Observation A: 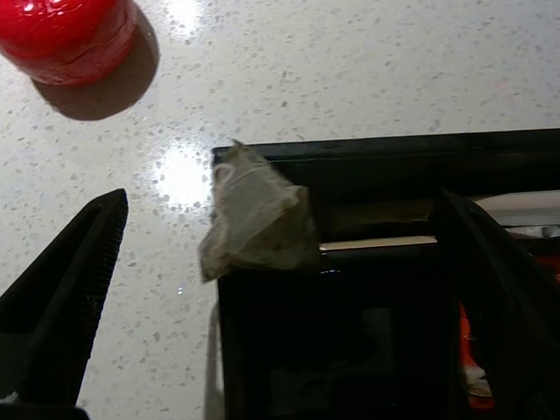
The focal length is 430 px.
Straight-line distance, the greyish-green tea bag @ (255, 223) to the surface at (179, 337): 12.8 cm.
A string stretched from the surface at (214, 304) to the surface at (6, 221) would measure 12.5 cm.
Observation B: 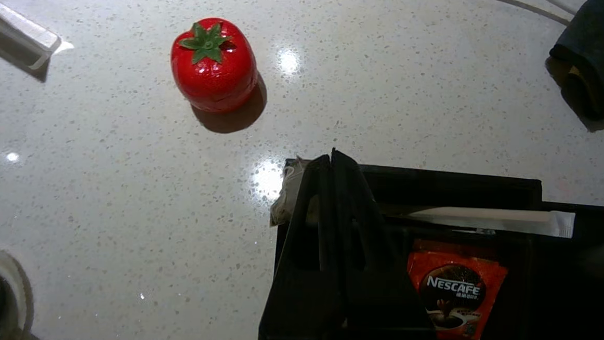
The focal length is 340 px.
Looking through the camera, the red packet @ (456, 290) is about 23.0 cm away.
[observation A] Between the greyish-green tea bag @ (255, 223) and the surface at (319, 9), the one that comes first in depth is the greyish-green tea bag @ (255, 223).
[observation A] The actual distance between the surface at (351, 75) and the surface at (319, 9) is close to 4.4 cm.
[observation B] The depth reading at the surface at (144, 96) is 34.4 cm.
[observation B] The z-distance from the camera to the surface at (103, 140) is 33.2 cm.
